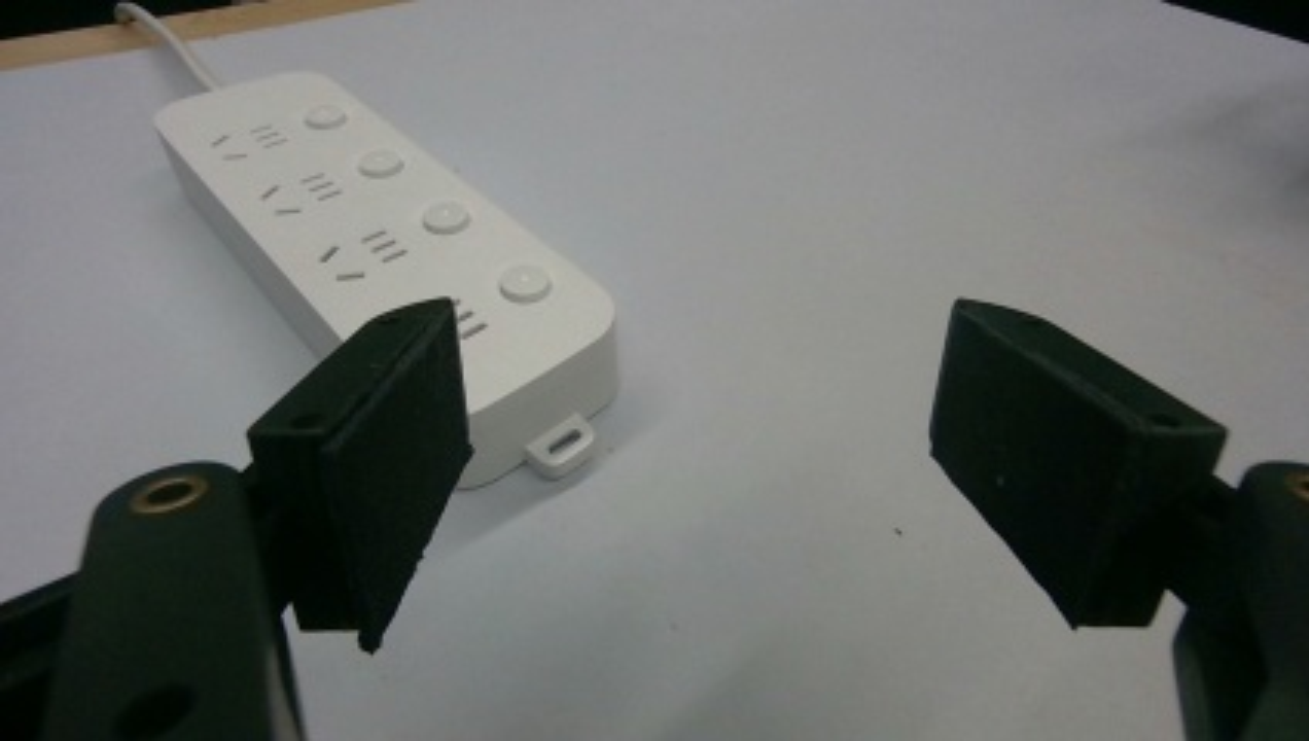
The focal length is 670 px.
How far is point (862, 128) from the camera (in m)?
0.343
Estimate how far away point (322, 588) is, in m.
0.075
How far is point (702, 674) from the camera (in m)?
0.155
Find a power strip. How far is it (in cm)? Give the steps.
Location: (362, 233)
Edges: (315, 349), (467, 187)
Apparent size = sqrt((467 - 315)**2 + (349 - 187)**2) = 222 px
Real size ~ 7.3 cm
Distance from the camera = focal length * real size / apparent size = 670 * 7.3 / 222 = 22.0 cm
